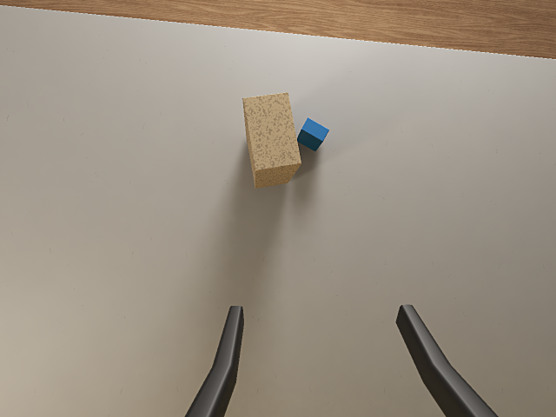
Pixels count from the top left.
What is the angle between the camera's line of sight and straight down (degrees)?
6°
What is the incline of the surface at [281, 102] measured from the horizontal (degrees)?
0°
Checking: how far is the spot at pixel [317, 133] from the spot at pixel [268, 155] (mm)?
121 mm
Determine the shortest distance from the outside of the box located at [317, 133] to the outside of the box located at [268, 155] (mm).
25 mm
